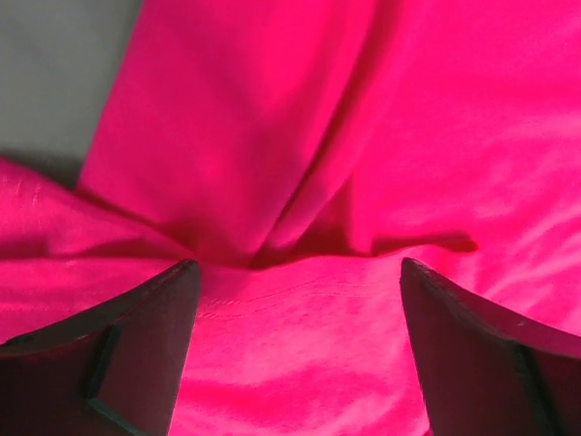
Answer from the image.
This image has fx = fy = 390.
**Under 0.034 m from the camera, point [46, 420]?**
No

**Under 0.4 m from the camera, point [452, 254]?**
Yes

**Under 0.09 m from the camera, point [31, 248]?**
No

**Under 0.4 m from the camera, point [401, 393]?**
Yes

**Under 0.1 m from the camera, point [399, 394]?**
No

